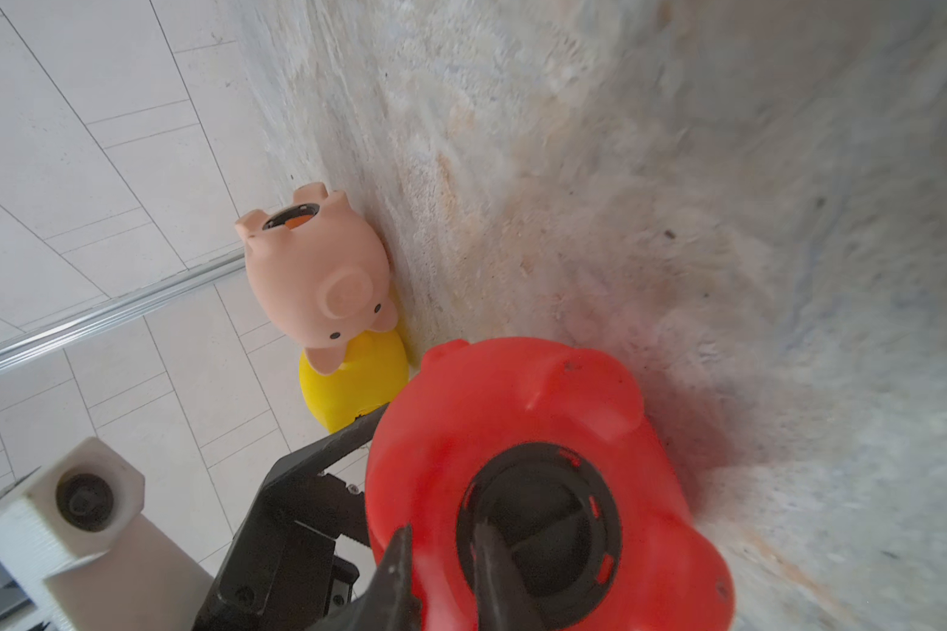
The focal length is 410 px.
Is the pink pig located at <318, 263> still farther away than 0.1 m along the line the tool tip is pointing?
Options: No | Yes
Yes
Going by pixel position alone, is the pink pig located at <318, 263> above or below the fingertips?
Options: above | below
above
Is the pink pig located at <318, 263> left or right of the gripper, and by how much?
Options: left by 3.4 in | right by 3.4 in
left by 3.4 in
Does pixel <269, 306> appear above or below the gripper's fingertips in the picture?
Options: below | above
above
